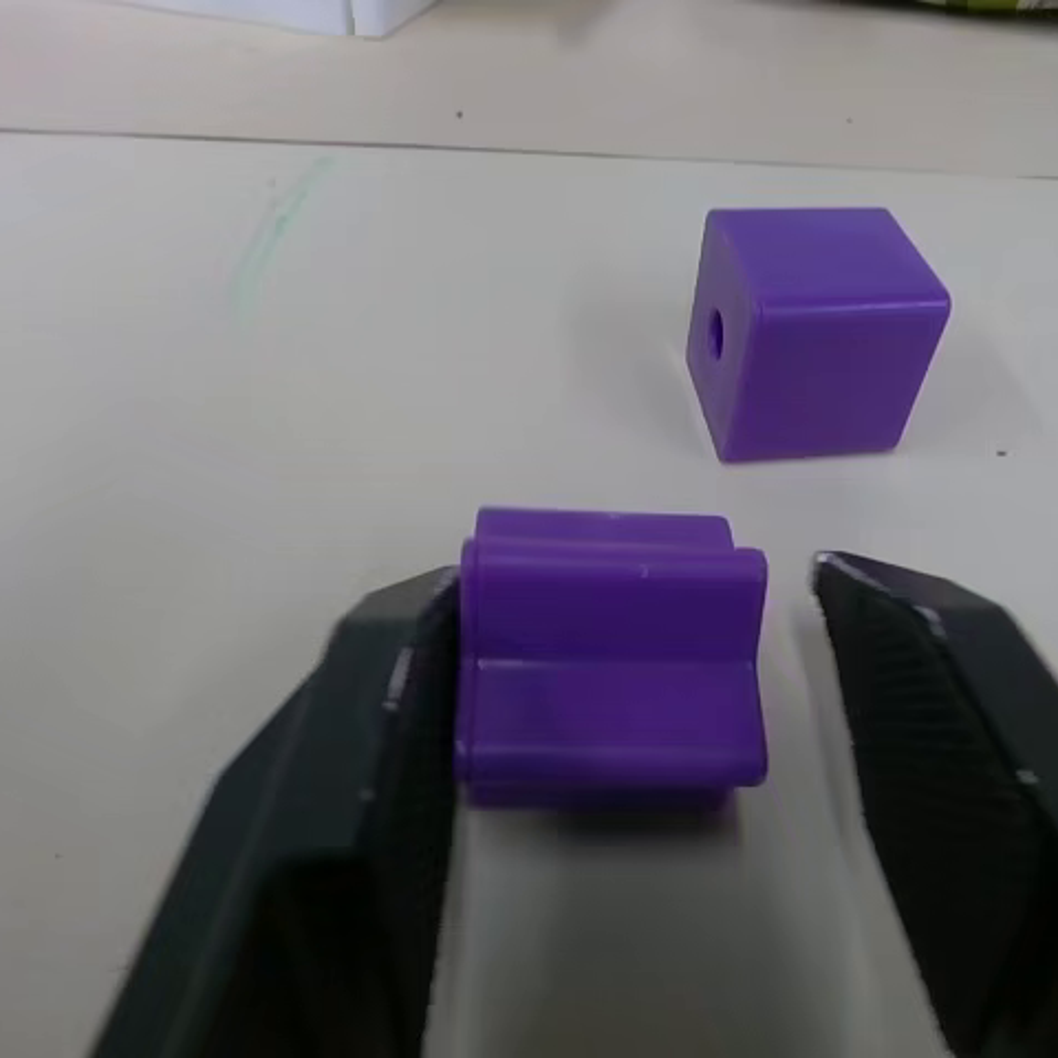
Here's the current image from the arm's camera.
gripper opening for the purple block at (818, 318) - 0.039 m
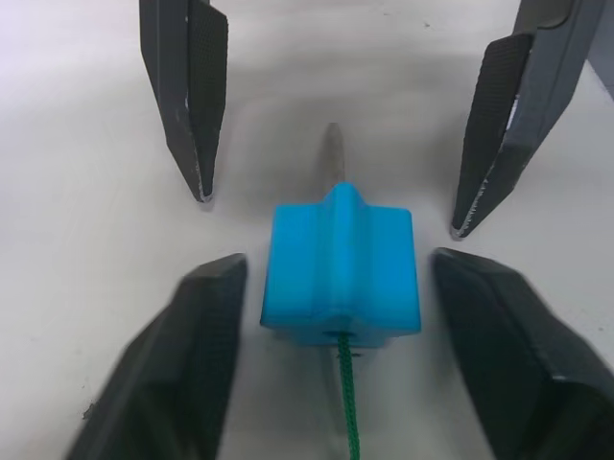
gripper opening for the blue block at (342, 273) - 0.032 m
